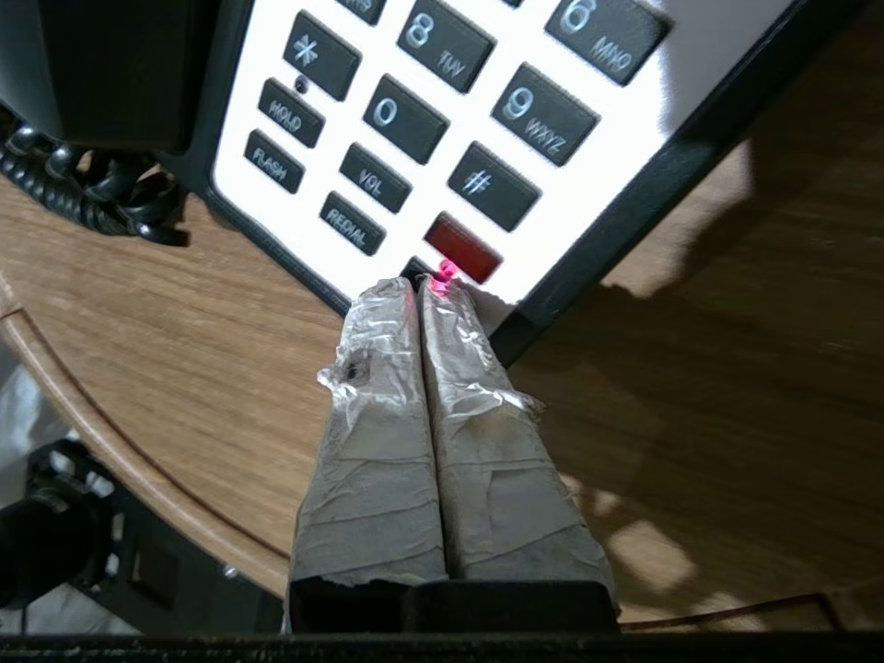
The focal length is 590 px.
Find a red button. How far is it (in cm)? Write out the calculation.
Location: (462, 250)
Endpoints: (433, 226), (493, 273)
Span in the image = √((493 - 433)² + (273 - 226)²) = 76 px
Actual span ≈ 1.4 cm
Distance from the camera = focal length × actual span / span in the image = 590 × 1.4 / 76 = 10.9 cm
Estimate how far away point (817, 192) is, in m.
0.11
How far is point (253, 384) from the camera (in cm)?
21.1
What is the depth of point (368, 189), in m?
0.11
